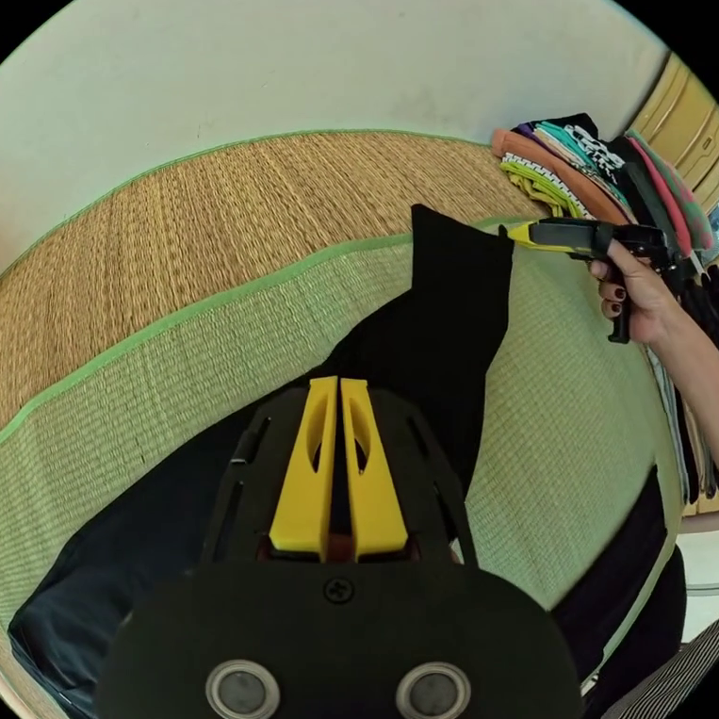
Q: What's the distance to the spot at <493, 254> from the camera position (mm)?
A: 322 mm.
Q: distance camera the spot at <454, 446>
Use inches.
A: 8.6 in.
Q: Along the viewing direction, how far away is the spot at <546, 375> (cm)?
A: 27.6 cm.
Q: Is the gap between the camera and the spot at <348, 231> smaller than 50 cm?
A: Yes.
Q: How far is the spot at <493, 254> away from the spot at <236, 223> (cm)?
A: 32.0 cm.
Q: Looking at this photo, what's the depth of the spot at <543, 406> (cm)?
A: 25.8 cm.
